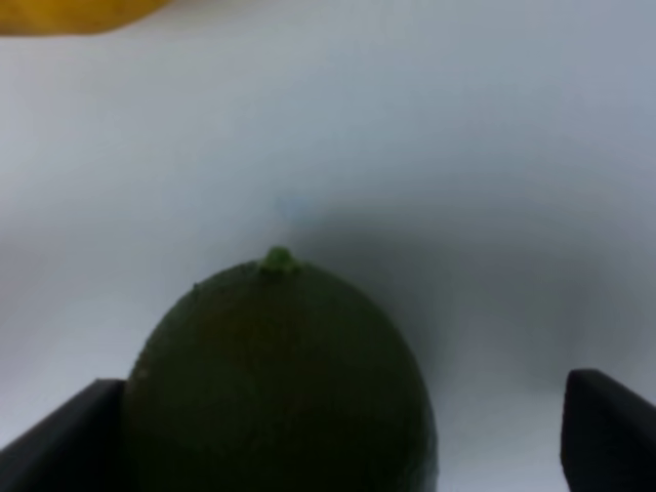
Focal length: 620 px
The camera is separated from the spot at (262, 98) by 138 mm.
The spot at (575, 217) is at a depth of 133 mm.
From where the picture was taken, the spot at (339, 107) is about 136 mm away.
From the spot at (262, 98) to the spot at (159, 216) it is 38 mm.
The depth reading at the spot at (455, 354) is 145 mm.
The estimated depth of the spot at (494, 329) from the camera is 142 mm.
